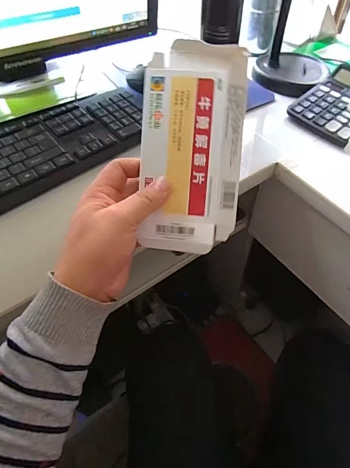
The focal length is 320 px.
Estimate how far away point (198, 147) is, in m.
0.29
